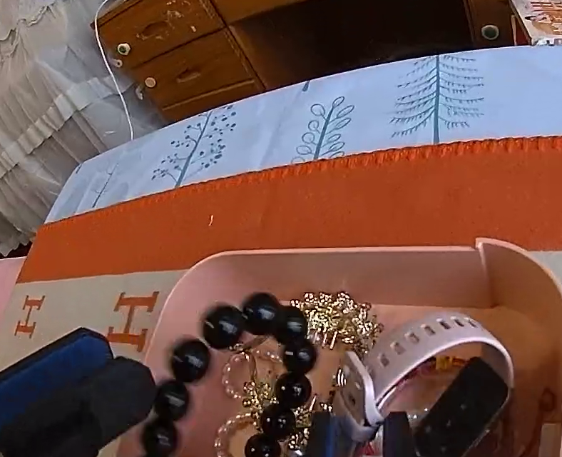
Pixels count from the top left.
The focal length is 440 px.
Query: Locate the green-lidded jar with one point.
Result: I don't see the green-lidded jar anywhere in the frame.
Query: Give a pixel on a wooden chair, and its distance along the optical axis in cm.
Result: I can't answer that: there isn't a wooden chair in the photo.
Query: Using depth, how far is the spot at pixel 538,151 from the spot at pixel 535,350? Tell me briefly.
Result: Somewhere around 11.9 centimeters.
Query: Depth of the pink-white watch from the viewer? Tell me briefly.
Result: Looks like 11.1 centimeters.
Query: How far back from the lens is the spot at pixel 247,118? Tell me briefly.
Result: It's 36.7 centimeters away.
